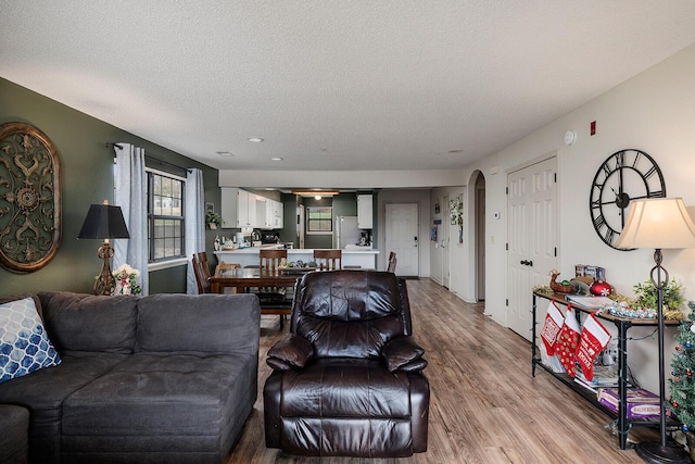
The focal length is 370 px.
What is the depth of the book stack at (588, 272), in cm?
312.9
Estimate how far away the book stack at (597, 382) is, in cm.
257.8
